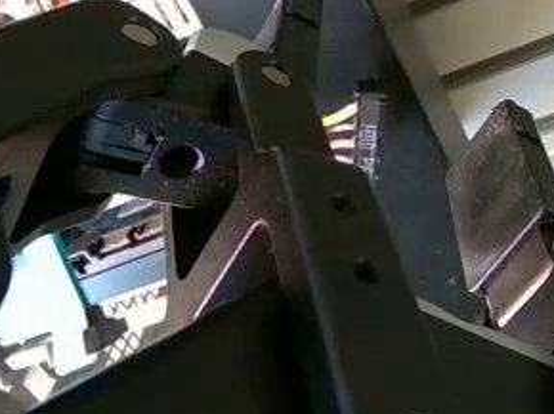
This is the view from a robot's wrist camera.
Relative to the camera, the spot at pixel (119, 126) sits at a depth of 10.6 centimetres.
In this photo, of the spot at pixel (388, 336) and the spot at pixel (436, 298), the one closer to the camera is the spot at pixel (388, 336).
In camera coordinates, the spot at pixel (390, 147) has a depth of 17.3 centimetres.
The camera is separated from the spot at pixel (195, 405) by 6.9 centimetres.
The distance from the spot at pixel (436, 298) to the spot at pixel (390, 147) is 4.5 centimetres.
